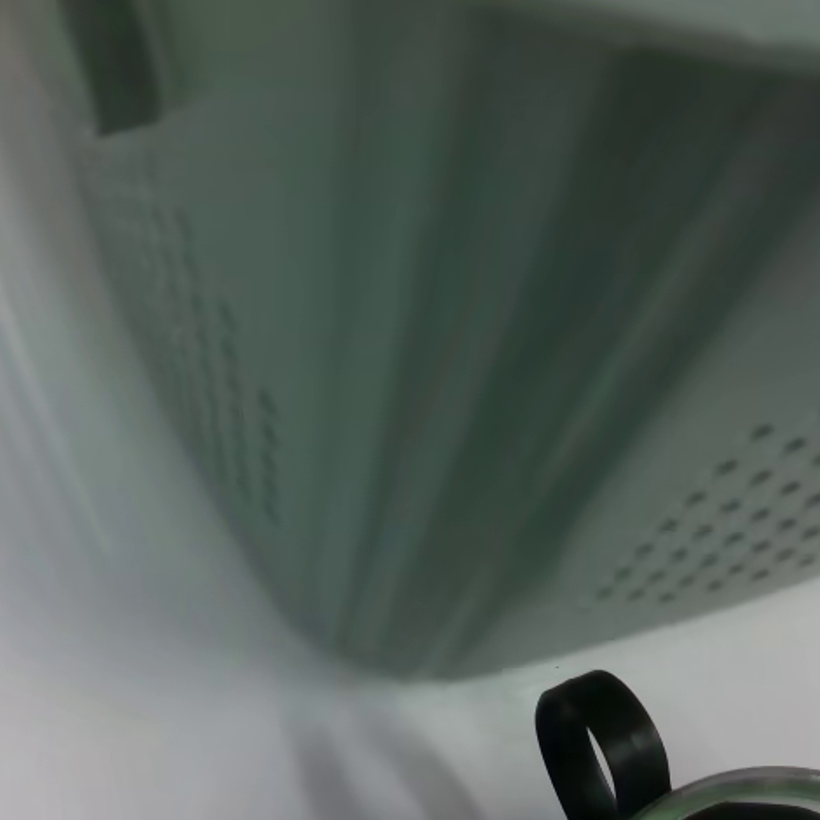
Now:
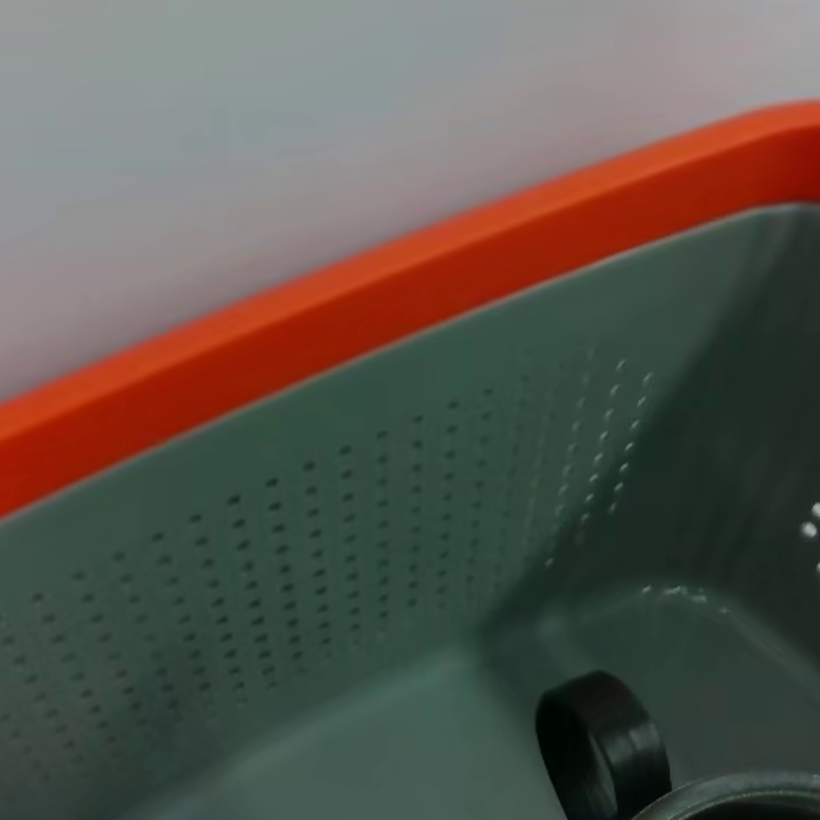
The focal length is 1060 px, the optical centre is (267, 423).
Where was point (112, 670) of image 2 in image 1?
out of view
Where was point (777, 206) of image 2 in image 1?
out of view
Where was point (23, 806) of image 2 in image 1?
out of view
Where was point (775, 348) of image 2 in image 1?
out of view
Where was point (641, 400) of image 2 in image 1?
out of view
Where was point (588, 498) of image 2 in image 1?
out of view
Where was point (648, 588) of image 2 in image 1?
out of view
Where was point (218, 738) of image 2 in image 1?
out of view
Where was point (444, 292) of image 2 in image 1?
out of view
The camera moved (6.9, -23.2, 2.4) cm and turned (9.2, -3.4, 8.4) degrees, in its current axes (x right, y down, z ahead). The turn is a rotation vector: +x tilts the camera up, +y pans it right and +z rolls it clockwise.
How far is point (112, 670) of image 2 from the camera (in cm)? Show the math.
Match in image 1: out of view, so can't triangulate
Depth: about 27.1 cm
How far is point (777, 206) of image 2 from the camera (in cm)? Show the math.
Match in image 1: out of view, so can't triangulate
Depth: about 25.3 cm
